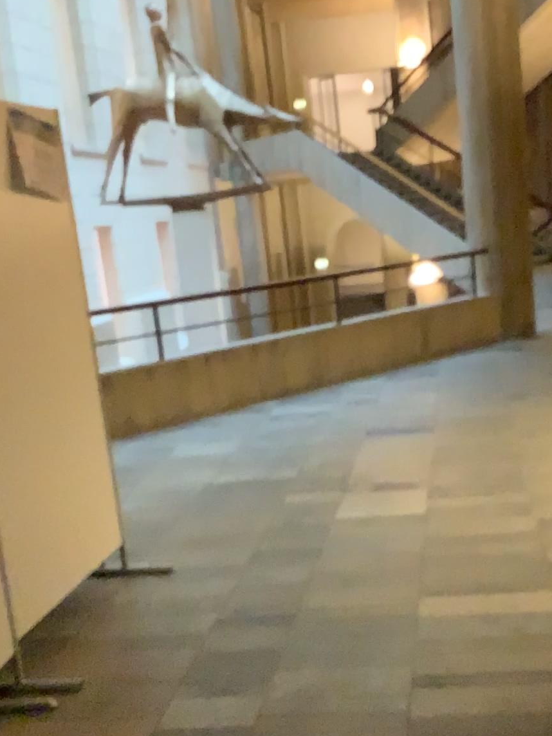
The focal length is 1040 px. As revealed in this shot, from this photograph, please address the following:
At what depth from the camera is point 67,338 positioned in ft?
13.8

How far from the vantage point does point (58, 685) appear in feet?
11.2

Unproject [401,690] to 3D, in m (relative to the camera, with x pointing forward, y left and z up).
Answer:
(3.11, -0.38, -0.99)

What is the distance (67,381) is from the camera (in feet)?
13.7

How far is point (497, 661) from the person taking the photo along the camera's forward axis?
3.22 m

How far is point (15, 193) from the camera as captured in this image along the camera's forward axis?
3840 mm

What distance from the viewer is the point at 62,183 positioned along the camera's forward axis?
440 centimetres

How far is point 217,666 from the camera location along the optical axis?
136 inches

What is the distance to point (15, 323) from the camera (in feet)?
12.3

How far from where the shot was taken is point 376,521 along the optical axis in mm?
4847
